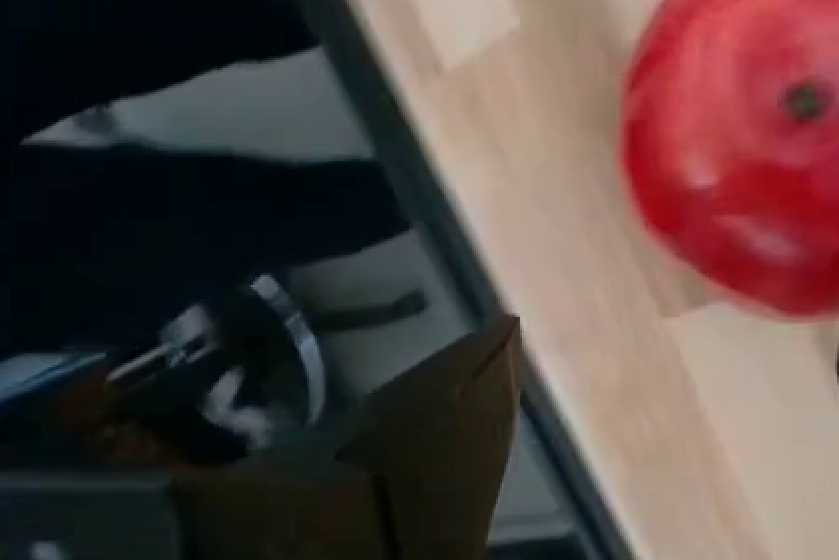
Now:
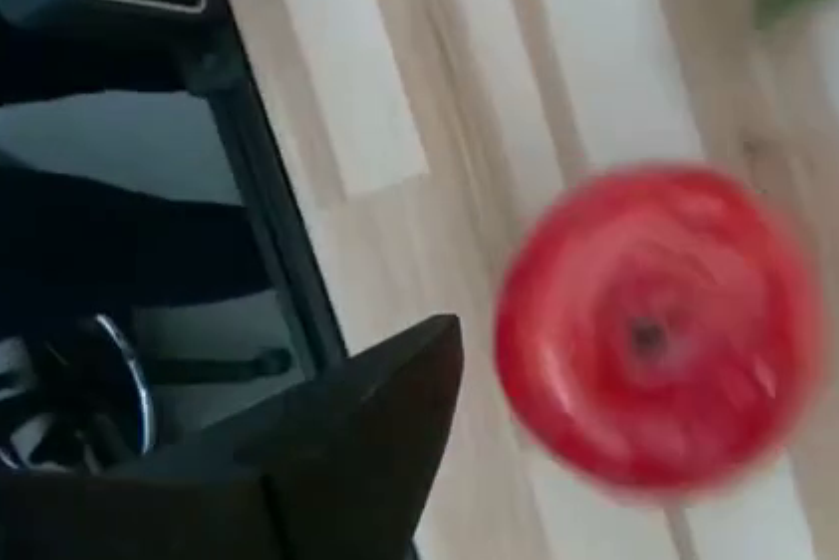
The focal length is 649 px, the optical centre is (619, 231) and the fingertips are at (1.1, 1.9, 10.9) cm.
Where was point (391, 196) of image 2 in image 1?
[487, 58]
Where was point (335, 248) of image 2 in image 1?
[444, 135]
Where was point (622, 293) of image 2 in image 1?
[768, 61]
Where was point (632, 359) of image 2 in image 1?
[786, 131]
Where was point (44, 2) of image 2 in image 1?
out of view
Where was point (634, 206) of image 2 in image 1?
out of view
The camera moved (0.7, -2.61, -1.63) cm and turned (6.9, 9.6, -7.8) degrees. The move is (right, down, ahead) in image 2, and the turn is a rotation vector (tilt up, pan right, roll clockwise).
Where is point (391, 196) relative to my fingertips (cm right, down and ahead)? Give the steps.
Same point in image 1: (487, 58)
Lens distortion: small
With the camera's turn undone = (487, 58) rotated by (-6.9, -9.6, 7.8) degrees = (395, 109)
Disparity in y = 109 - 196 = -87 px
Pixels from centre = 109 - 231 = -122 px
Depth = (focal length × move down - pixels from centre × move ahead) / disparity = (649 × (-2.61) - (-122) × (-1.63)) / (-87) = (-1693.89 - 198.86) / (-87) = -1892.75 / (-87) = 21.8 cm
Right of the camera = (x - centre x) × depth / focal length = (391 - 619) × 21.8 / 649 = -7.7 cm
Down from the camera = (y - centre y) × depth / focal length = (196 - 231) × 21.8 / 649 = -1.2 cm
From the fingertips = (right, down, depth) - fingertips = (-7.7, -1.2, 21.8) - (1.1, 1.9, 10.9) = (-8.8, -3.1, 10.9) cm
Between the fingers? no
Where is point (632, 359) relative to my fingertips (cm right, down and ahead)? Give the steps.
Same point in image 1: (786, 131)
Lens distortion: small
With the camera's turn undone = (786, 131) rotated by (-6.9, -9.6, 7.8) degrees = (679, 227)
Disparity in y = 227 - 359 = -132 px
Pixels from centre = 227 - 231 = -4 px
Depth = (focal length × move down - pixels from centre × move ahead) / disparity = (649 × (-2.61) - (-4) × (-1.63)) / (-132) = (-1693.89 - 6.52) / (-132) = -1700.41 / (-132) = 12.9 cm
Right of the camera = (x - centre x) × depth / focal length = (632 - 619) × 12.9 / 649 = 0.3 cm
Down from the camera = (y - centre y) × depth / focal length = (359 - 231) × 12.9 / 649 = 2.5 cm
From the fingertips = (right, down, depth) - fingertips = (0.3, 2.5, 12.9) - (1.1, 1.9, 10.9) = (-0.8, 0.6, 2.0) cm
Between the fingers? no
